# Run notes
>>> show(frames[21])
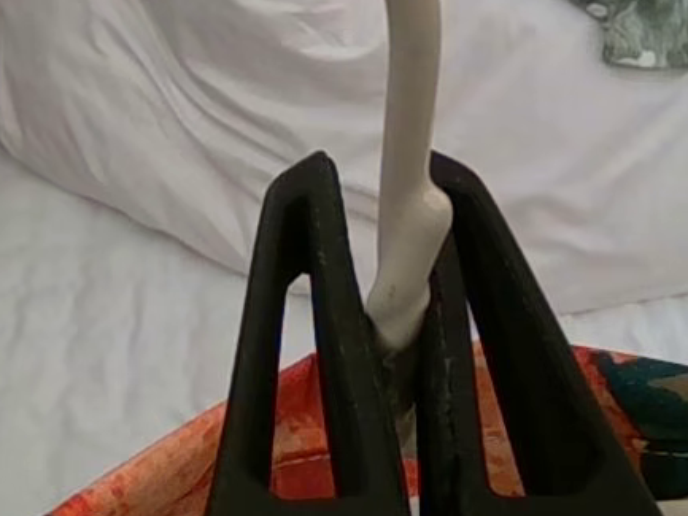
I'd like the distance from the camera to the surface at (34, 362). 100.9 centimeters
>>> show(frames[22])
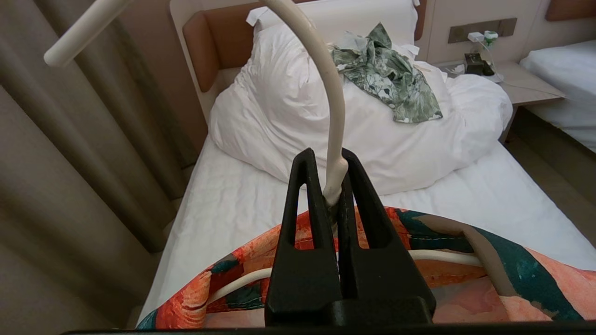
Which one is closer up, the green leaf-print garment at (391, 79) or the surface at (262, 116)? the green leaf-print garment at (391, 79)
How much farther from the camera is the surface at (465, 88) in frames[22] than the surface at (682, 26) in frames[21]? 26.5 centimeters
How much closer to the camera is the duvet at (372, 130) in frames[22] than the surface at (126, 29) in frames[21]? 17.4 centimeters
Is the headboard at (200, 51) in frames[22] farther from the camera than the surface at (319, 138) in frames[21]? yes
